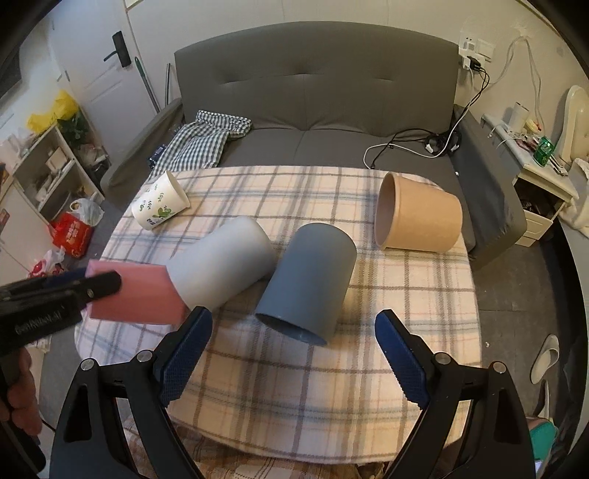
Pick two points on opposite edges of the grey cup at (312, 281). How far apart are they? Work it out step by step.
Physical size ≈ 6.5 cm
Edges: (278, 264), (343, 297)
Apparent size = √((343 − 278)² + (297 − 264)²) = 73 px
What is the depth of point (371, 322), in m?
0.220
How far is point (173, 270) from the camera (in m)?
0.195
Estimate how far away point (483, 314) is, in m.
0.632
